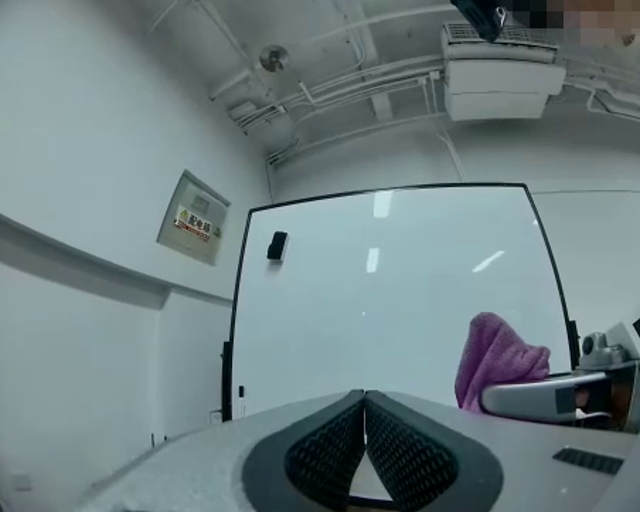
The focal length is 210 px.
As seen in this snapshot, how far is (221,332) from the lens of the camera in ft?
4.875

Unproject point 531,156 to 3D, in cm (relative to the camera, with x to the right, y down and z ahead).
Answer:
(168.9, -90.3, 122.4)

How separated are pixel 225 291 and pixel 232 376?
0.954 meters

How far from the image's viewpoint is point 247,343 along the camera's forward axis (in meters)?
0.731

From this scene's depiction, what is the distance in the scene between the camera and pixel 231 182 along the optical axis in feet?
5.831

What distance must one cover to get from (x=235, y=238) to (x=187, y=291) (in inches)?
22.92

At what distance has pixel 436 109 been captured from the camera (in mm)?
1631

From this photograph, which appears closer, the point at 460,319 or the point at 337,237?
the point at 460,319

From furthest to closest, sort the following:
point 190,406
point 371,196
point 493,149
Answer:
point 493,149 → point 190,406 → point 371,196

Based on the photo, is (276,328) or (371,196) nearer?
(276,328)

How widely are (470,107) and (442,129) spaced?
321mm

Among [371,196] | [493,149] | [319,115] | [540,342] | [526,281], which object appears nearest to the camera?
[540,342]

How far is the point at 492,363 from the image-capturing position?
0.129m

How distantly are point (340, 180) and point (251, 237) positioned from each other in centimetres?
124.4

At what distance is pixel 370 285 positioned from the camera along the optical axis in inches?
26.71

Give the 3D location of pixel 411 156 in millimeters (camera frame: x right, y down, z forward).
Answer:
(752, -873, 1688)

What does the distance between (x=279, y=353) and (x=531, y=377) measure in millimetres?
691

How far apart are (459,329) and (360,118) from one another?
2.161 m

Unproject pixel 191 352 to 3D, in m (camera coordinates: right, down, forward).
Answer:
(-0.852, 0.595, 1.245)

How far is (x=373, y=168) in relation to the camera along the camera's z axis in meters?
1.806

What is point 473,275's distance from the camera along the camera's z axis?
0.584 meters

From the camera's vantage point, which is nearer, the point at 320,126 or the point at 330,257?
the point at 330,257

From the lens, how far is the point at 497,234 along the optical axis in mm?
609
